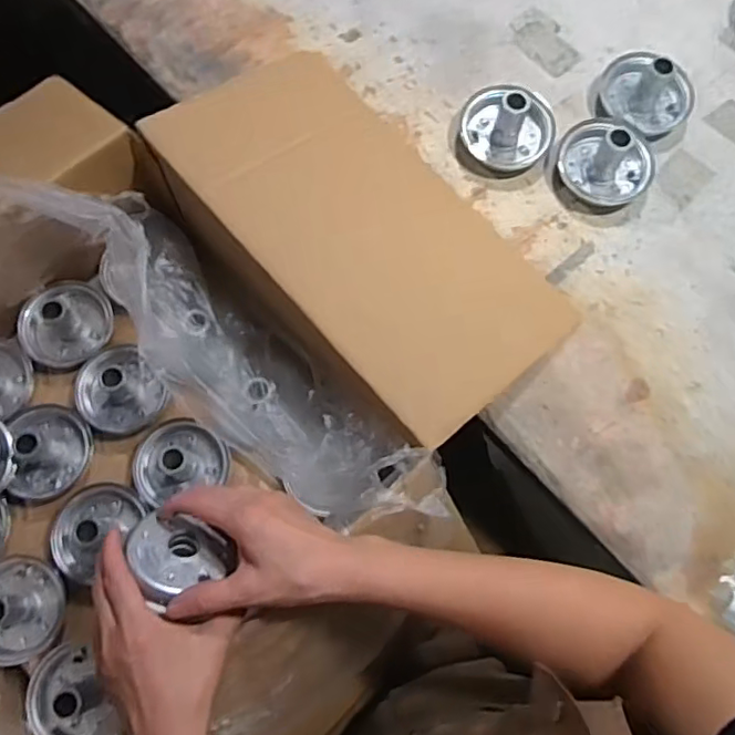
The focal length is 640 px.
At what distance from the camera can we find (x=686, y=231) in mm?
640

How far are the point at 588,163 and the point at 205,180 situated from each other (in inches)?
14.85

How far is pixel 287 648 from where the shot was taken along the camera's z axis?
49.6 cm

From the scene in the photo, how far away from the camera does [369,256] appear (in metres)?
0.61

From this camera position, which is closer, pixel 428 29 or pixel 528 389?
pixel 528 389

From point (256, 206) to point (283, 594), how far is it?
347 millimetres

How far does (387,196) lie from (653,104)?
0.30 meters

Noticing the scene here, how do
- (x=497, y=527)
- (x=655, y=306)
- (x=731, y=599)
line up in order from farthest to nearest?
(x=497, y=527) → (x=655, y=306) → (x=731, y=599)

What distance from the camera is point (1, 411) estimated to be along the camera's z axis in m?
0.66

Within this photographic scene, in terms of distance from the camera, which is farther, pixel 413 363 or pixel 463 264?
pixel 463 264

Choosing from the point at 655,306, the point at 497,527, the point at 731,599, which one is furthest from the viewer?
the point at 497,527

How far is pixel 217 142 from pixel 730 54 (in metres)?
0.57

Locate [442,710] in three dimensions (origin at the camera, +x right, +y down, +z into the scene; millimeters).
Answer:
(59, 269, 500)

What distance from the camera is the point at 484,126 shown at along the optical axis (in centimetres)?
65.3

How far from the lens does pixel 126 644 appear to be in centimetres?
42.4

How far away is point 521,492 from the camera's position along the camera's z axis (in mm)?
682

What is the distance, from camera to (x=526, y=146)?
65.0cm

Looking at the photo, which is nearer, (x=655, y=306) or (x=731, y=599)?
(x=731, y=599)

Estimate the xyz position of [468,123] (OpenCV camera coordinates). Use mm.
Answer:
(103, -248, 648)

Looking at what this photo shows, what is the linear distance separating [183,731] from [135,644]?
66mm

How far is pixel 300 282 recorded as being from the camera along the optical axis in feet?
1.89

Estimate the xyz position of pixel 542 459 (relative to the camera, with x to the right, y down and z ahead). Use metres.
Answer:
(0.157, 0.083, 0.570)

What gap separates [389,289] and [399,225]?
0.243 feet
